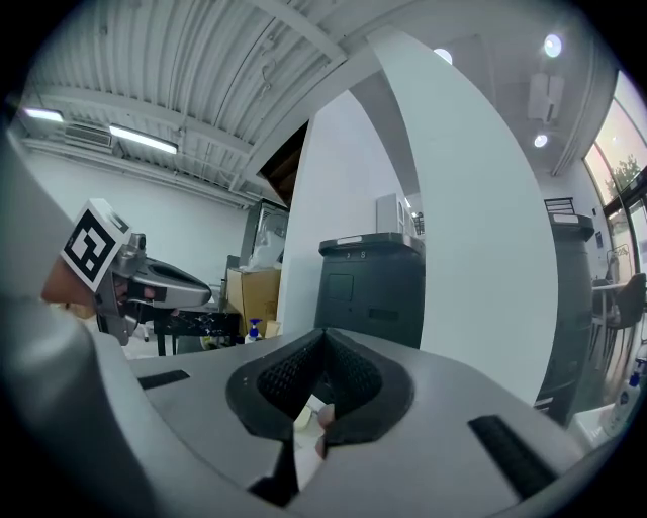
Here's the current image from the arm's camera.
please estimate depth for the spot at pixel column 333, row 180
Report lengths in centimetres. Tell me briefly.
Approximately 125.2cm.

I'm wondering how far the spot at pixel column 311, row 134 is from the spot at pixel column 376, row 270. Report lengths in centimetres. Tell me briefly.
123.4cm

Tell me the distance from the viewpoint to the spot at pixel column 311, row 134. Report lengths in centimetres. Tell me briefly.
Estimated at 109.5cm.

From the spot at pixel column 333, row 180, how far is the spot at pixel column 275, row 161? Report lengths in centimetres. Tell me briefly.
Somewhere around 144.1cm.

